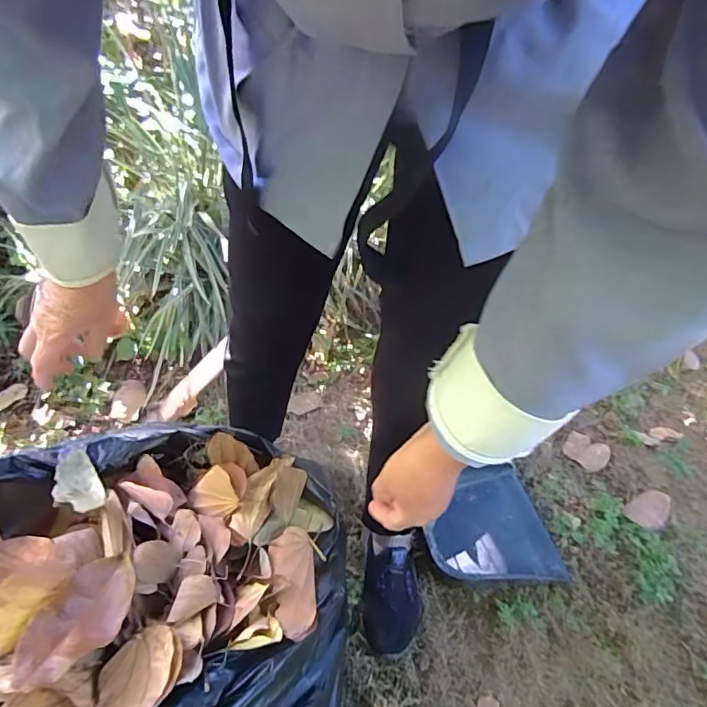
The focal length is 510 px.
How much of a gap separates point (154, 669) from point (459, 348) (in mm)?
351

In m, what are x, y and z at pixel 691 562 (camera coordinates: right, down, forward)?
(0.608, 0.385, 0.915)

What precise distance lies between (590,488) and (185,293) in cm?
96.3

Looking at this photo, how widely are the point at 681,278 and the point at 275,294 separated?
0.45m

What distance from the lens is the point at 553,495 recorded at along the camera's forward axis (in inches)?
39.68

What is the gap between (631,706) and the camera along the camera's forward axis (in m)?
0.71

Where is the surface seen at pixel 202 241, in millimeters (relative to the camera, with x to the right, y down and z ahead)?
(-338, -237, 1136)

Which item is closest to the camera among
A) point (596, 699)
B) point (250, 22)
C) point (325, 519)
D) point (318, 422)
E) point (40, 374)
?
point (250, 22)

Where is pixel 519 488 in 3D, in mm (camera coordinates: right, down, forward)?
(320, 269, 980)

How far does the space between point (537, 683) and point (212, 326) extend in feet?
3.07

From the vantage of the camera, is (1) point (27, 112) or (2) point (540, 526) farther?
(2) point (540, 526)

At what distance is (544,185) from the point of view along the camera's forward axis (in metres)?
0.40

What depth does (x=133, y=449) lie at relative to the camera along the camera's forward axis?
513mm

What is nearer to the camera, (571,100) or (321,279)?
(571,100)

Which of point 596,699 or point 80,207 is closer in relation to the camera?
point 80,207

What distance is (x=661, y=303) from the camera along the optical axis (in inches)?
10.35

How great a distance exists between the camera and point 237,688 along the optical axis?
0.39 metres

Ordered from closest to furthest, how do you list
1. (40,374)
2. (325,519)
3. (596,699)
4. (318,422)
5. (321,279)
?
(40,374) < (325,519) < (321,279) < (596,699) < (318,422)

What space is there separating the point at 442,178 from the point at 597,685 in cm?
77.9

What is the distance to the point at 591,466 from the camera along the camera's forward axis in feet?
3.60

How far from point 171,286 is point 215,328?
13.6cm

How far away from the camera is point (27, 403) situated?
1106 mm

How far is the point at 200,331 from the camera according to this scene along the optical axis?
1163mm
